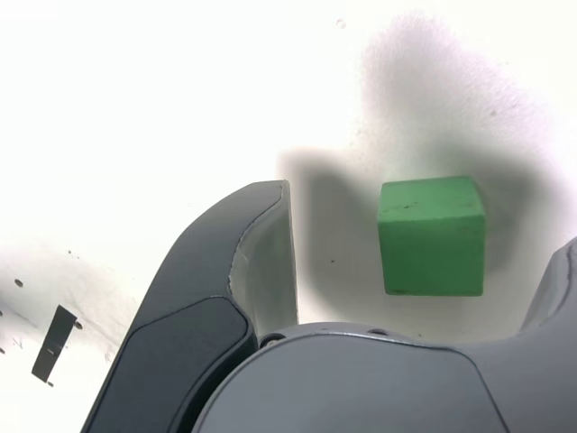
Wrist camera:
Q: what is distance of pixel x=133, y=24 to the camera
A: 17.6 cm
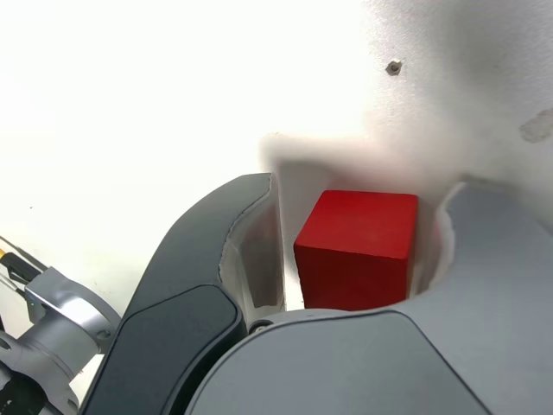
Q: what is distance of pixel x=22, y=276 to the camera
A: 32.9 cm
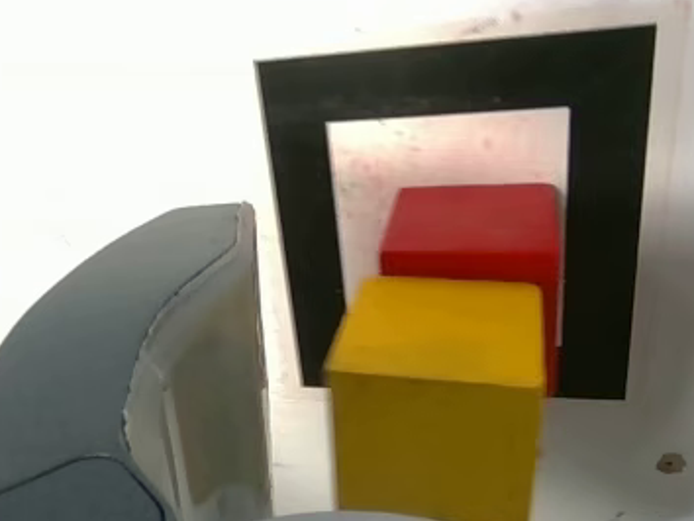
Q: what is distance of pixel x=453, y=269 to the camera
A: 18.1 cm
